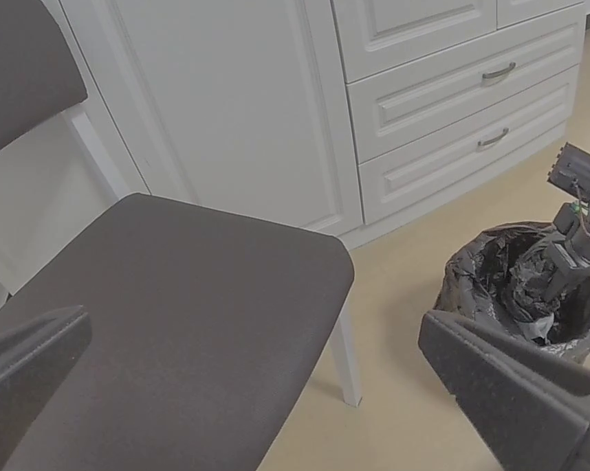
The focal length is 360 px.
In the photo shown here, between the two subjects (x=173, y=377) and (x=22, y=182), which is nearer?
(x=173, y=377)

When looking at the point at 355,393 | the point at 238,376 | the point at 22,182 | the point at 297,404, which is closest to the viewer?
the point at 238,376

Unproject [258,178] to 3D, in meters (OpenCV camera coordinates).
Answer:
(-0.070, -0.107, 0.670)

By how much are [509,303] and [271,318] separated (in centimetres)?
41.9

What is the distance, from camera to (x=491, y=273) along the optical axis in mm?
531

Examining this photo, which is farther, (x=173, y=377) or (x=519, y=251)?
(x=519, y=251)

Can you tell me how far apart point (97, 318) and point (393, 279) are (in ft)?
2.15

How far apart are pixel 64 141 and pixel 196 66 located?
9.84 inches

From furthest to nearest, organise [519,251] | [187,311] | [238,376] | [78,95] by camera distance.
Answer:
[519,251] → [78,95] → [187,311] → [238,376]

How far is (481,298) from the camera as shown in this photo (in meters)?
0.50

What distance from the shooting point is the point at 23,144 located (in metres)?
0.46

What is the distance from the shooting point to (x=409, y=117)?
0.70 meters

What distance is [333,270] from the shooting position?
34.8cm

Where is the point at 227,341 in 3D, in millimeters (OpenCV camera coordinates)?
(-57, 95, 313)

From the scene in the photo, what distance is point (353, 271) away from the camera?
0.36m

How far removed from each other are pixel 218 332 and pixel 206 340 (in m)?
0.01

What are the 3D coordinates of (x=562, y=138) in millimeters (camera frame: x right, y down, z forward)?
(900, -267, 1010)

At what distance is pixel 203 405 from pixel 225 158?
1.446 ft

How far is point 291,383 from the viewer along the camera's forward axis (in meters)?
0.29

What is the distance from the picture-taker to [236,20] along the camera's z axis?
1.520 ft

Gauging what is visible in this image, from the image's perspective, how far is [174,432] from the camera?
259 mm

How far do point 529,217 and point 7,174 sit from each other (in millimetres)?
1157

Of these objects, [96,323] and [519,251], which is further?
[519,251]
